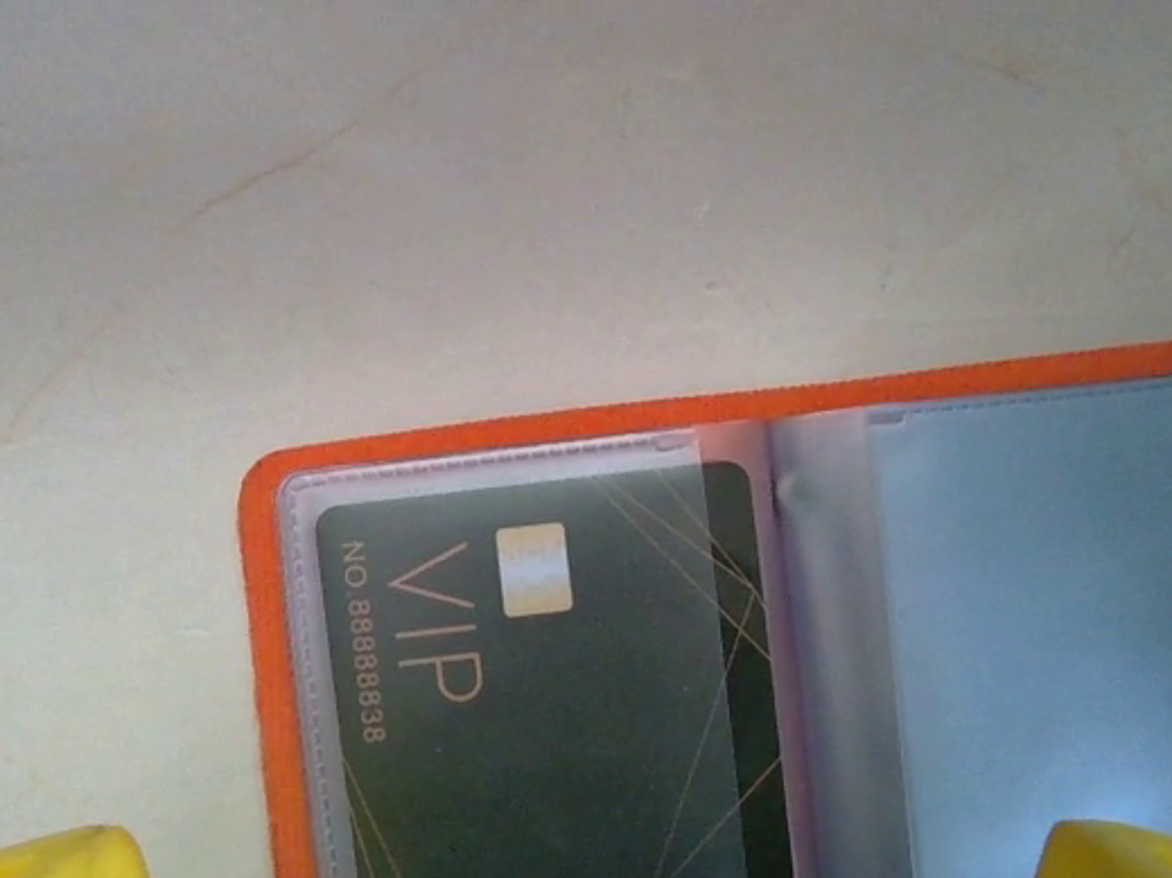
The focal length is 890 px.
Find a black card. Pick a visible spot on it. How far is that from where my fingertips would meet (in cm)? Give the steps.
Where the fingertips would meet: at (589, 870), depth ≈ 9.4 cm
Black card: at (531, 770), depth ≈ 11.8 cm
Forward = object depth − fingertip depth = 11.8 − 9.4 = 2.4 cm
Right of the fingertips ≈ -0.7 cm
Down from the fingertips ≈ -0.4 cm
Straight-line distance = √(forward² + right² + down²) = √(2.4² + (-0.7)² + (-0.4)²) = 2.5 cm
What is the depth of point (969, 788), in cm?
11.7
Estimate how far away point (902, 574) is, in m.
0.12
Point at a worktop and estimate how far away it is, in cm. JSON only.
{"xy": [305, 204], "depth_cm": 12.0}
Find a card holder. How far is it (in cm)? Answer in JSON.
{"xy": [263, 680], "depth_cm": 11.9}
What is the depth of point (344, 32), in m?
0.12
